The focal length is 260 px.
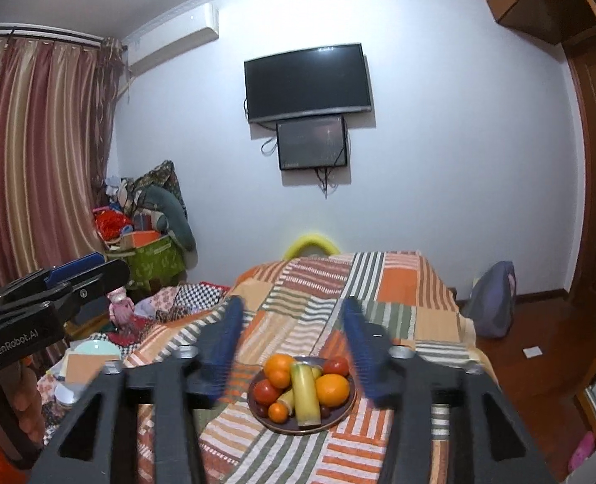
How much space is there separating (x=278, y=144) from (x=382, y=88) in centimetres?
71.4

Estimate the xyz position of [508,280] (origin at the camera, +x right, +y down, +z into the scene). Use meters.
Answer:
(1.238, 0.225, 1.124)

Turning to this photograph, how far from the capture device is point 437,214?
1.388 meters

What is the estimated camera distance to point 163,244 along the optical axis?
5.351 feet

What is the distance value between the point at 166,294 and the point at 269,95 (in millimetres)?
1256

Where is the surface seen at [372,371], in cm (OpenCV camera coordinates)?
(2.3, 3.9, 6.9)

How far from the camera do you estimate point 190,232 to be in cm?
171.2

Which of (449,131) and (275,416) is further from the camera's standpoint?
(449,131)

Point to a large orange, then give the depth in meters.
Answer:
(332,389), 0.369 meters

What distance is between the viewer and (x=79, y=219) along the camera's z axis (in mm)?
1333

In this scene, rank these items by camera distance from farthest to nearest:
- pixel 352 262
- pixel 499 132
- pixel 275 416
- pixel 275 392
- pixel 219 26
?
1. pixel 219 26
2. pixel 499 132
3. pixel 352 262
4. pixel 275 392
5. pixel 275 416

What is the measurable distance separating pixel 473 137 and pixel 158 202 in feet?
6.921

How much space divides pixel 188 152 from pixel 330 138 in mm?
1019

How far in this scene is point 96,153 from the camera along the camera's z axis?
1.531m

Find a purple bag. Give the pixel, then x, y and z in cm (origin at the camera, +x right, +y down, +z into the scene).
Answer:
(492, 297), at (114.0, 32.5, 115.9)

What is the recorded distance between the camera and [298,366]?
0.389 metres

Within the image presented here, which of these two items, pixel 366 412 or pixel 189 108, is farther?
pixel 189 108

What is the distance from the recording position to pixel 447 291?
703 mm

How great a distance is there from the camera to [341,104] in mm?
1279
